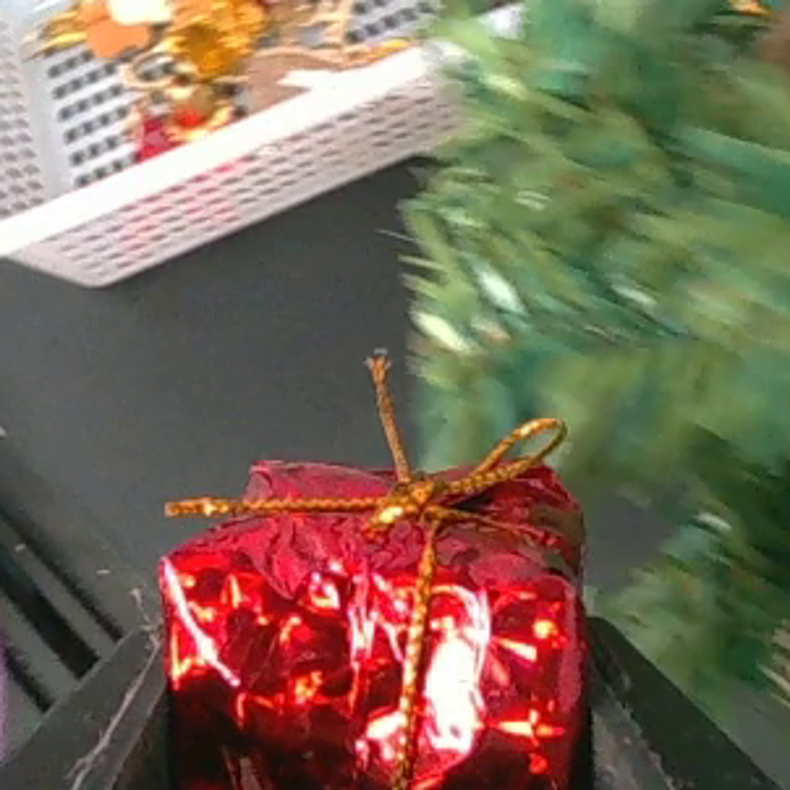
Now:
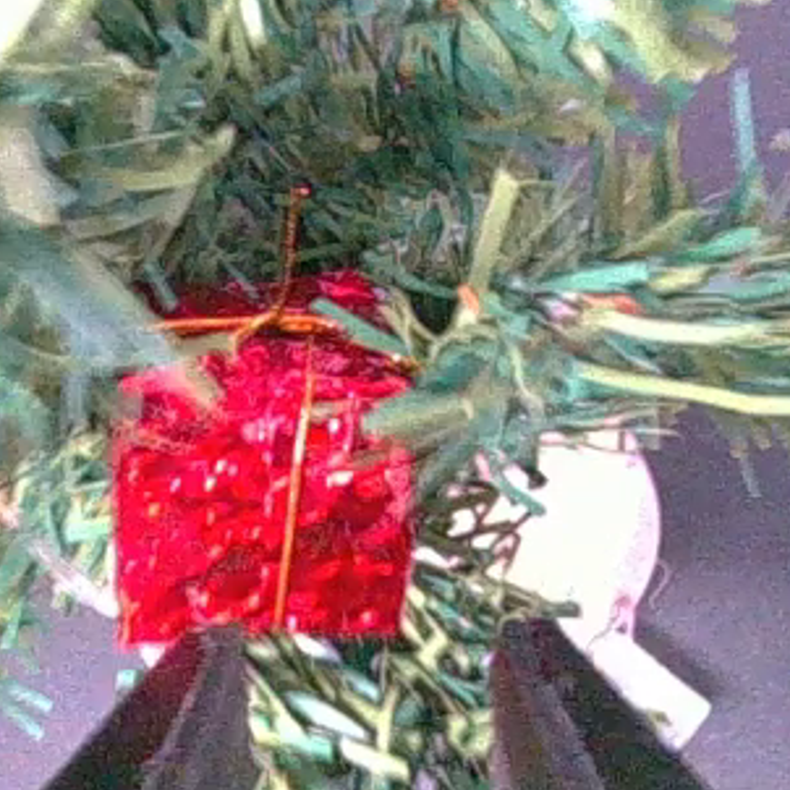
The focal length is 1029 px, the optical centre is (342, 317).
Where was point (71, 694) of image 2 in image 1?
hidden
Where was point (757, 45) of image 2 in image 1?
out of view
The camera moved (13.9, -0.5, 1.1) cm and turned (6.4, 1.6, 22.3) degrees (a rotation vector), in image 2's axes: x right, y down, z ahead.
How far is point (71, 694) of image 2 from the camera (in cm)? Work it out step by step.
Same point in image 1: hidden, so can't triangulate
Depth: about 37.6 cm
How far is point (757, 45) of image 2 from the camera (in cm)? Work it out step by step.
Same point in image 1: out of view, so can't triangulate
Depth: about 38.4 cm
